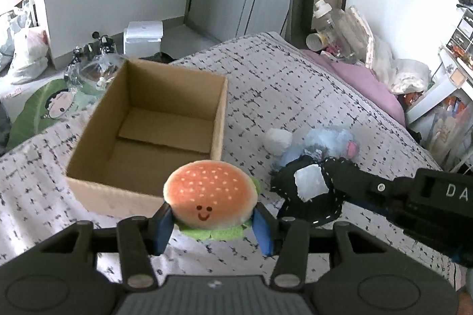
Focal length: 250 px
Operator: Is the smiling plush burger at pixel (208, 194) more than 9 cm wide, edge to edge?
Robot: No
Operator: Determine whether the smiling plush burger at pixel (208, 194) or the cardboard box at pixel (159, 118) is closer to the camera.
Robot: smiling plush burger
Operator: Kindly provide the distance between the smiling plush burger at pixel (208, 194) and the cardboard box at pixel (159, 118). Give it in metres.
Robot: 0.300
